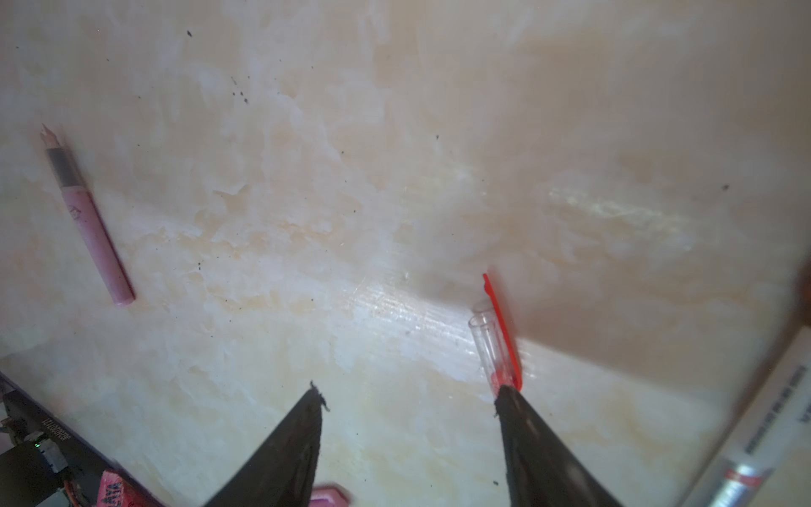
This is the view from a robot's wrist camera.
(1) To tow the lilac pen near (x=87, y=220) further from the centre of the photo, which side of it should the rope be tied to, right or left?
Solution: left
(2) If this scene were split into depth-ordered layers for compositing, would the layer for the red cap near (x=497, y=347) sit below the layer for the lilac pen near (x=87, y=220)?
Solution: no
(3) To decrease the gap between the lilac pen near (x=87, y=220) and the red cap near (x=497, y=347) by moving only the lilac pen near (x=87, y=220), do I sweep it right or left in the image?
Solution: right
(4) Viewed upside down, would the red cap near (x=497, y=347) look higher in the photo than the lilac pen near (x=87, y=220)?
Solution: yes
